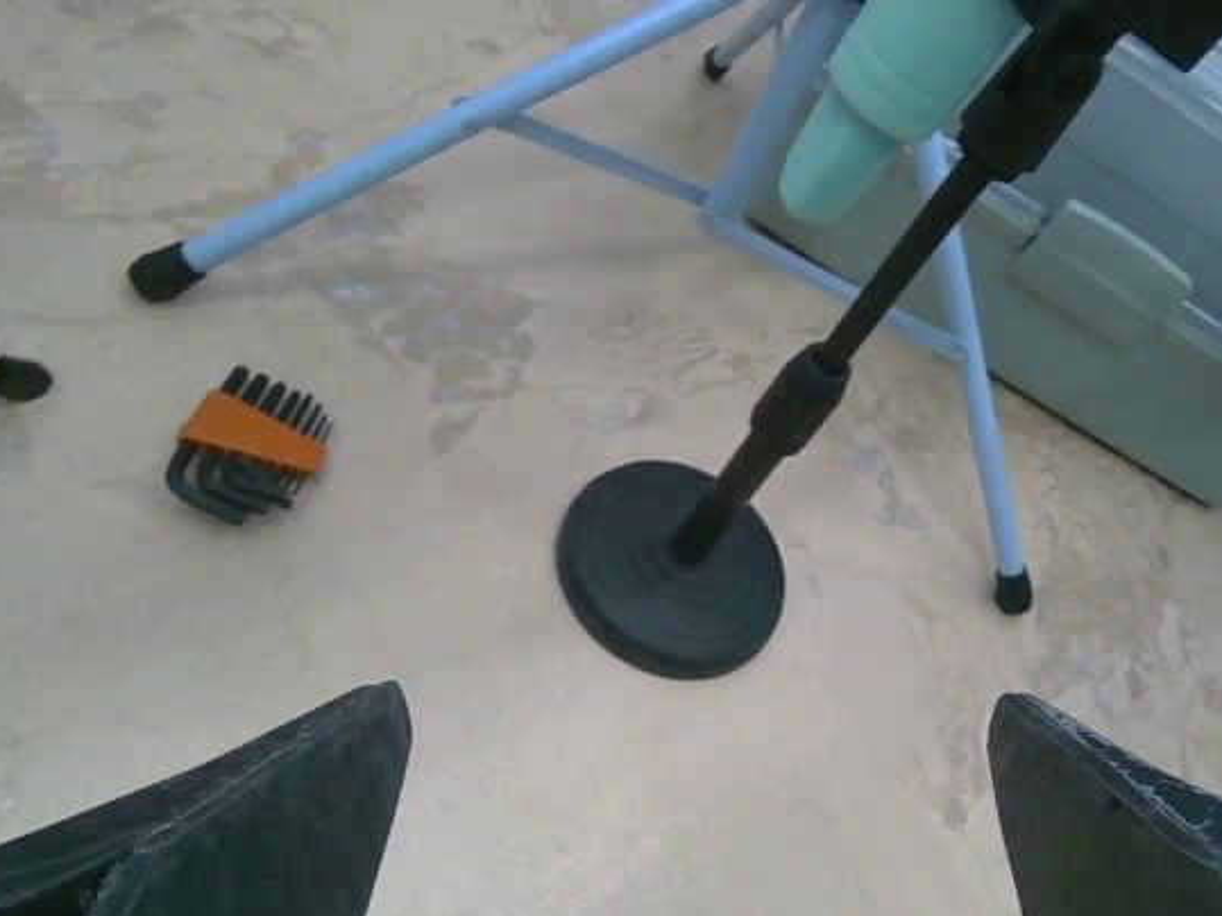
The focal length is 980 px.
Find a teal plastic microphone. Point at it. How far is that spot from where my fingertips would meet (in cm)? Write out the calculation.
Where the fingertips would meet: at (696, 710), depth ~ 14.8 cm
Teal plastic microphone: at (921, 46), depth ~ 22.1 cm
Ahead = object depth - fingertip depth = 22.1 - 14.8 = 7.3 cm
Right of the fingertips ~ 4.7 cm
Down from the fingertips ~ -13.8 cm
Straight-line distance = sqrt(ahead**2 + right**2 + down**2) = sqrt(7.3**2 + 4.7**2 + (-13.8)**2) = 16.3 cm
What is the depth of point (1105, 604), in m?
0.59
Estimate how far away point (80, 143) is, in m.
0.44
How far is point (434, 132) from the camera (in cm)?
39.4
